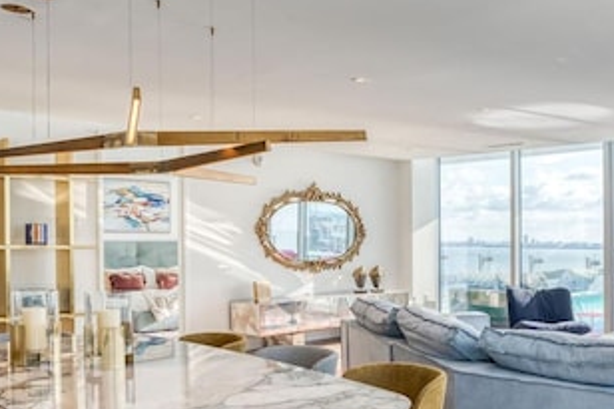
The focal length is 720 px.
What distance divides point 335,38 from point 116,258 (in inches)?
166

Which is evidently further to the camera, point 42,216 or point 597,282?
point 597,282

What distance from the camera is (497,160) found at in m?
9.51

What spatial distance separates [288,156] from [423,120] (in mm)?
2740

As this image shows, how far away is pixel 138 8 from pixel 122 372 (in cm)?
171

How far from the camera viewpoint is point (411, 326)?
4261 mm

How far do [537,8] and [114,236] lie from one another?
5.14 meters

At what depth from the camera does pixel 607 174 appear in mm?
8292

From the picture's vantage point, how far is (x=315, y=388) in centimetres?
272

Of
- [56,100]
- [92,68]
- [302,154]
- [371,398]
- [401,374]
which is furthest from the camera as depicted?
[302,154]

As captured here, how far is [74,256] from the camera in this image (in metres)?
7.06

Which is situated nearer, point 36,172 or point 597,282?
point 36,172

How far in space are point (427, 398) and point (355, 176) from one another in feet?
22.5

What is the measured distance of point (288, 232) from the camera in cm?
891

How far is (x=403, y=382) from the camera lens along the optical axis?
319 cm

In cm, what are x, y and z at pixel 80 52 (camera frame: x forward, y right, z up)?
(453, -131, 87)

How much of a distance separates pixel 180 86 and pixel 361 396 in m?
3.34

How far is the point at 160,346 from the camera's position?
3.98 metres

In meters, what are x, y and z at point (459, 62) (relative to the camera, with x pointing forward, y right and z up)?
(4.47, 0.94, 0.85)

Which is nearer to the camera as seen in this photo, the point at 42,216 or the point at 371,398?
the point at 371,398

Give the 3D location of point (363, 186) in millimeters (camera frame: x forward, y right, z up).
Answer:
(9709, 773, 224)

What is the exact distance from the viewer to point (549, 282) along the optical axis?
8.83 meters

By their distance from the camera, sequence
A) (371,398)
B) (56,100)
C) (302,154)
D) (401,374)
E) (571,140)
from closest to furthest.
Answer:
(371,398)
(401,374)
(56,100)
(571,140)
(302,154)
